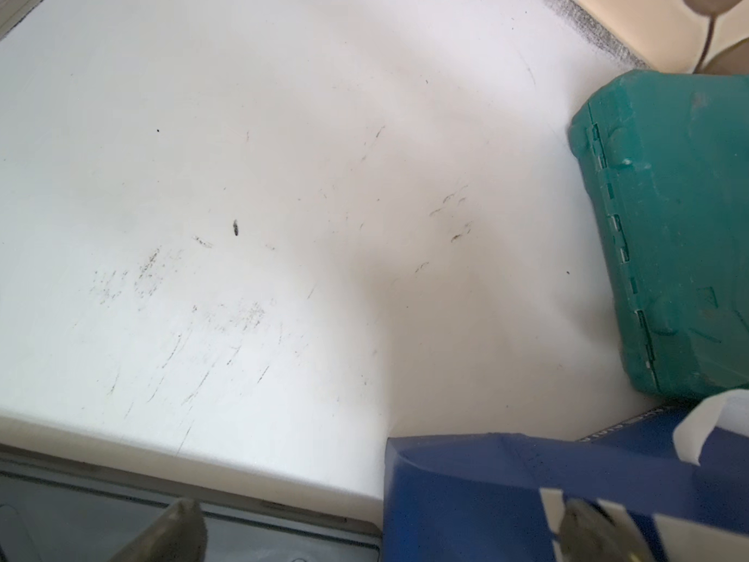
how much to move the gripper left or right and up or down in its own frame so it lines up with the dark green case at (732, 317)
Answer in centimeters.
right 25.9, down 3.6
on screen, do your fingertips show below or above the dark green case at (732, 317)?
below
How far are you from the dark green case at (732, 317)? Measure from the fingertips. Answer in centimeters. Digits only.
31.5
